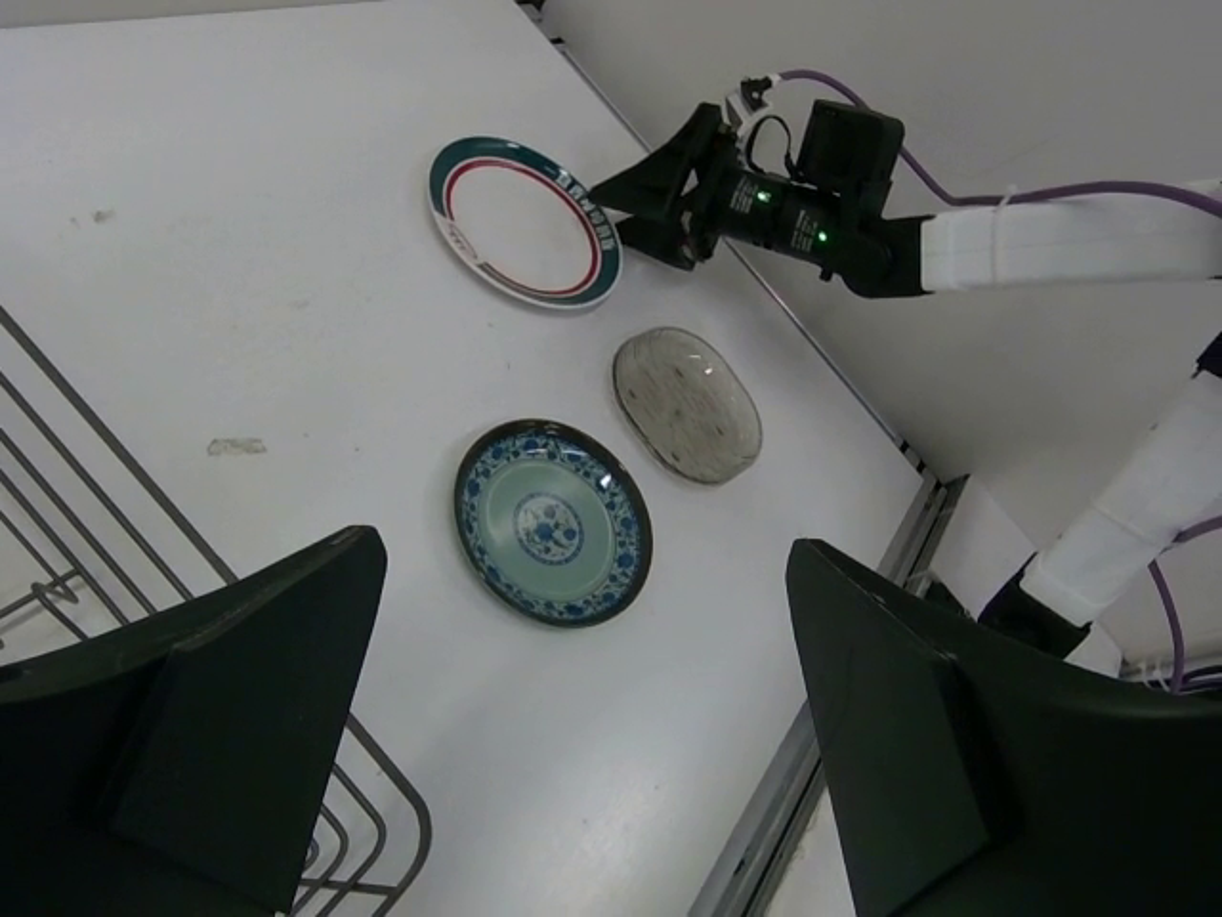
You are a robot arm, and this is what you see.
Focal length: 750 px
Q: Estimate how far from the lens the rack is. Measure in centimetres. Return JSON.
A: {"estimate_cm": 38.4}
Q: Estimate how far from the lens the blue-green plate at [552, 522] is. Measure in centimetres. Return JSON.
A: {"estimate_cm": 52.0}
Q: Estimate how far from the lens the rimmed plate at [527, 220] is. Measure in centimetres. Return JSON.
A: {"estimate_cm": 64.9}
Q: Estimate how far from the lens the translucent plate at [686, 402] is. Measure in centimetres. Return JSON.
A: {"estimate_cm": 65.5}
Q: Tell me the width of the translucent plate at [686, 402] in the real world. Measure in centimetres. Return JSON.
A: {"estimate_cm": 14.8}
